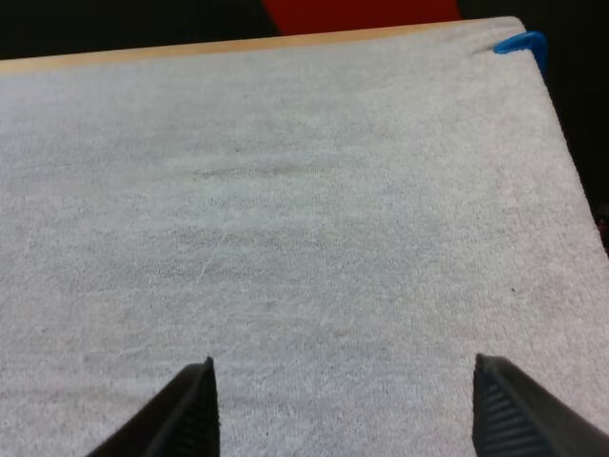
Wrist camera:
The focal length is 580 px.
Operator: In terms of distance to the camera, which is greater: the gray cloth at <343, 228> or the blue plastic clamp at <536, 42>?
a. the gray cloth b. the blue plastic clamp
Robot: b
